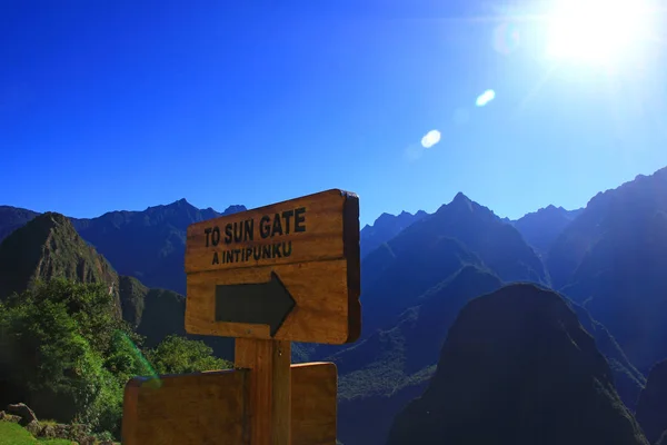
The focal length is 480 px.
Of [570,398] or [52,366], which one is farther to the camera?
[570,398]

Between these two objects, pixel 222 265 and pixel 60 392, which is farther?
pixel 60 392

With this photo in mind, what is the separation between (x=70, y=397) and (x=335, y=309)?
2785cm

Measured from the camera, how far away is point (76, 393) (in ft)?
81.7

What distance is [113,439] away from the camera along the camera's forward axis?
2364cm

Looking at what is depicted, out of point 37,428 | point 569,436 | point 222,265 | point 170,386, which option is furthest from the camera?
point 569,436

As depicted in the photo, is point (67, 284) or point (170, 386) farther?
point (67, 284)

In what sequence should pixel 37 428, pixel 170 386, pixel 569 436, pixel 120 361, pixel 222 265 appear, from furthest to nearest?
pixel 569 436 > pixel 120 361 > pixel 37 428 > pixel 222 265 > pixel 170 386

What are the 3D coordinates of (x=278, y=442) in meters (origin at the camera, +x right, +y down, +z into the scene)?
(-0.28, 1.10, 2.38)

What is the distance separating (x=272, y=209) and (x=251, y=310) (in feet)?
1.80

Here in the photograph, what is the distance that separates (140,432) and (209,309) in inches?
33.7

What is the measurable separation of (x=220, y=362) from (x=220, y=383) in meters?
45.6

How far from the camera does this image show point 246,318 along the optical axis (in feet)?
8.40

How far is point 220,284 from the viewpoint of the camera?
278 cm

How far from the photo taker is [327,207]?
224 centimetres

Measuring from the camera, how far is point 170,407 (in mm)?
2191

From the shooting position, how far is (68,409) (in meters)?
24.6

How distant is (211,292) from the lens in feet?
9.36

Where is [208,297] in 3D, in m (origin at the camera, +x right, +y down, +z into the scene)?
(-0.76, 0.45, 2.87)

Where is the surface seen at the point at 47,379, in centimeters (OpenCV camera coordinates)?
(-1492, 820, 2477)

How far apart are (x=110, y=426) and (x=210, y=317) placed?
27.0 meters

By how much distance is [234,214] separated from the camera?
269cm

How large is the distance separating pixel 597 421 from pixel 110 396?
7360 centimetres
